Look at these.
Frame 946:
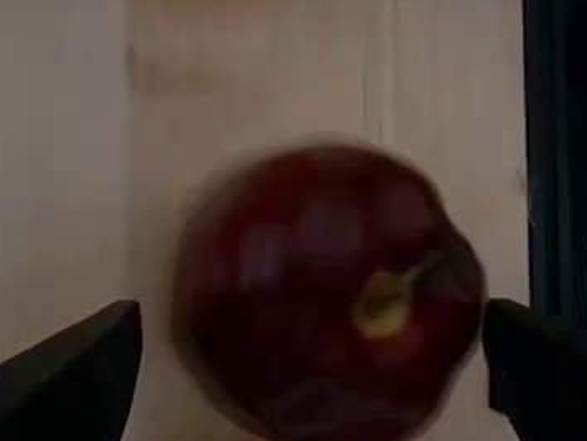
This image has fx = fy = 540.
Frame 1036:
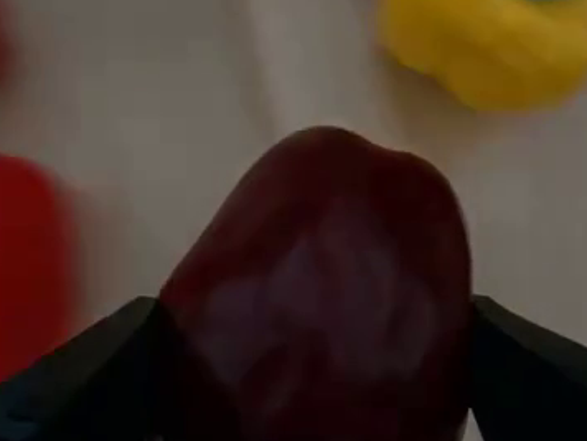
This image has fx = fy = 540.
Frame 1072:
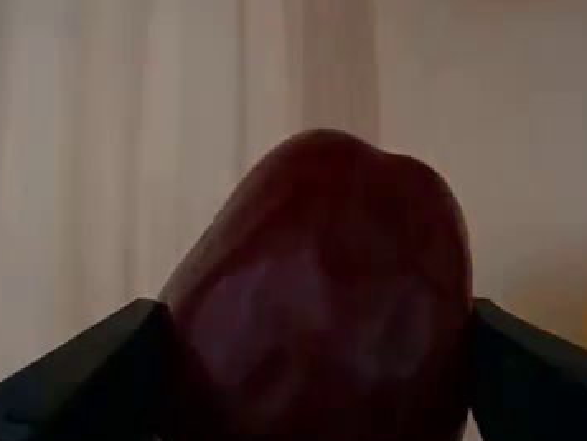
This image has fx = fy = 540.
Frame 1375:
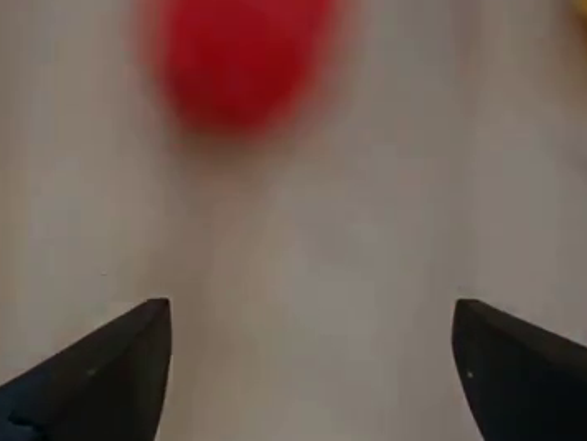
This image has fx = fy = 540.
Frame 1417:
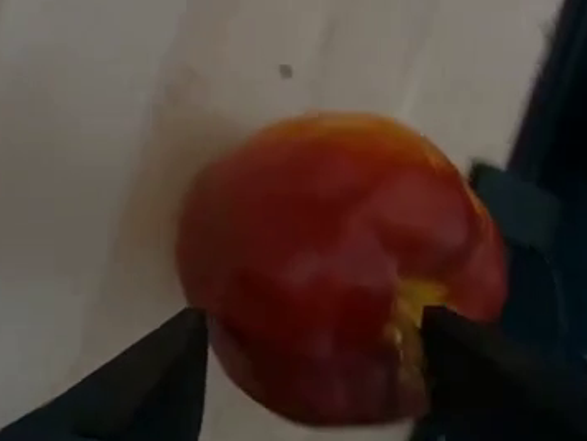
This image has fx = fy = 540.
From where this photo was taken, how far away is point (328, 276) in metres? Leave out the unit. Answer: 0.104
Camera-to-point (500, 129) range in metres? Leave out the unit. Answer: 0.232
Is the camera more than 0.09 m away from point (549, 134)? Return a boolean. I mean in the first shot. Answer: true
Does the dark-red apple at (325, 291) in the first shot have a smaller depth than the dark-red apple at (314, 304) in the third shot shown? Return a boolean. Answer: false
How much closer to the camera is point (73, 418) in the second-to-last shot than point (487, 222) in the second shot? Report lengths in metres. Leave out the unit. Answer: 0.151
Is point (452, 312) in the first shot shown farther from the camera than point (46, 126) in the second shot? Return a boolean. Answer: false
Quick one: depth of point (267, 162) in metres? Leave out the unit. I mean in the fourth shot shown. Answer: 0.231
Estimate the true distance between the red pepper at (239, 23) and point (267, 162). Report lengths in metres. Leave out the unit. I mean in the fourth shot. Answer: 0.074
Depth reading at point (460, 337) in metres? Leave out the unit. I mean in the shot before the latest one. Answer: 0.105
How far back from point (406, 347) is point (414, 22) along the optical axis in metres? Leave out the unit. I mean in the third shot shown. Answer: 0.104
